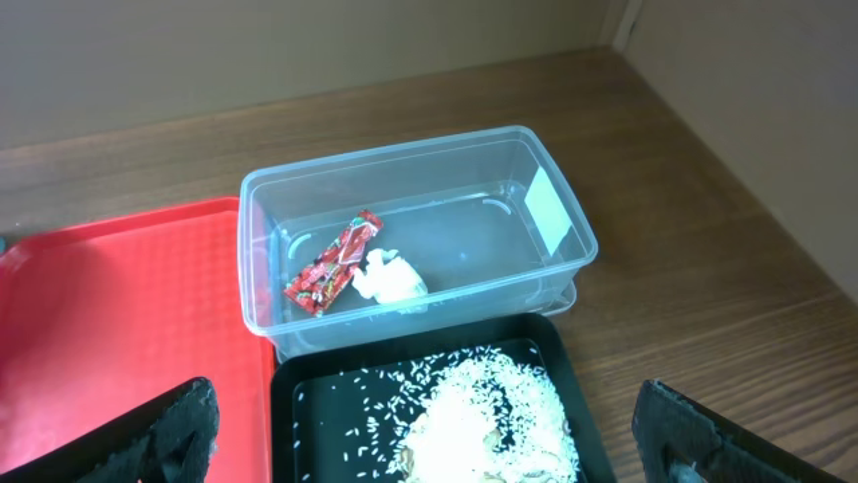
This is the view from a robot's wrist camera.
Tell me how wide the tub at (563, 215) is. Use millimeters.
About 194 millimeters across.
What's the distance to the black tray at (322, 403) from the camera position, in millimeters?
407 millimeters.
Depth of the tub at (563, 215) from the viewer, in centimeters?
43.3 centimeters from the camera.
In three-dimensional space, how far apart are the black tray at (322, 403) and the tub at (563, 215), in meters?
Looks like 0.295 meters.
